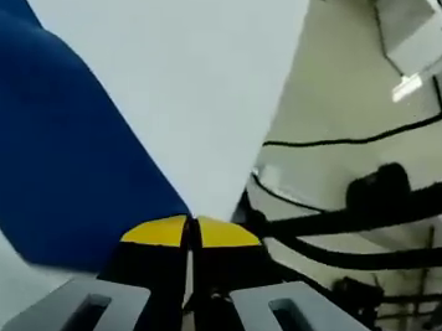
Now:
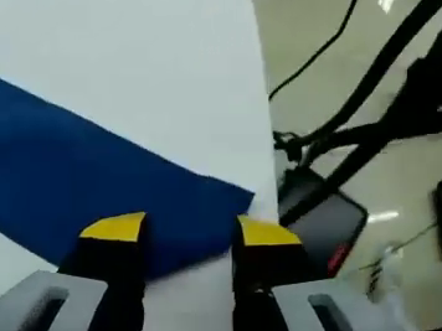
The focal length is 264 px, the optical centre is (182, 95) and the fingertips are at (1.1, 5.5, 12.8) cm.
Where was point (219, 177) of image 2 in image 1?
[174, 187]
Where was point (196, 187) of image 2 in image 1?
[151, 188]
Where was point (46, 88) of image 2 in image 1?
[51, 6]
